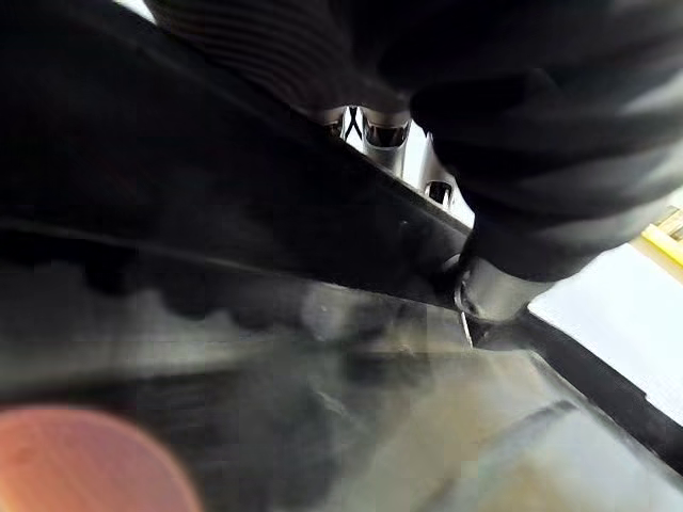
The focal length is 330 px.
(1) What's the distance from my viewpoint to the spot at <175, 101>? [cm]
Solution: 6.9 cm
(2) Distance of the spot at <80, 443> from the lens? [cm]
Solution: 6.0 cm
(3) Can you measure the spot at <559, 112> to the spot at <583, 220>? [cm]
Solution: 2.4 cm
